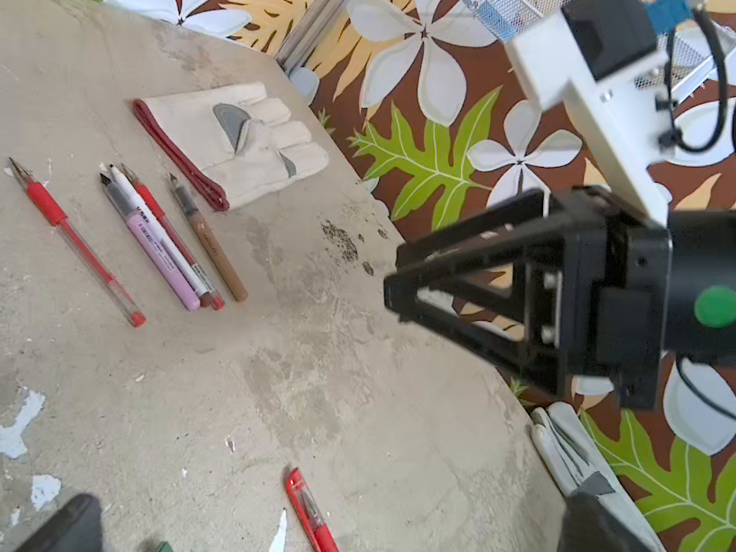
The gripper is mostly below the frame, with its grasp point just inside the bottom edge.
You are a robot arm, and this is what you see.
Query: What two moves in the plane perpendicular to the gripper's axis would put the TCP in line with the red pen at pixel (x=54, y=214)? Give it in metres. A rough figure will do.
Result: Shift 0.18 m left and 0.04 m down.
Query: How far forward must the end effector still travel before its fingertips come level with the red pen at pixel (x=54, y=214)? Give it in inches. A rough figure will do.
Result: Roughly 10 in ahead of the tips.
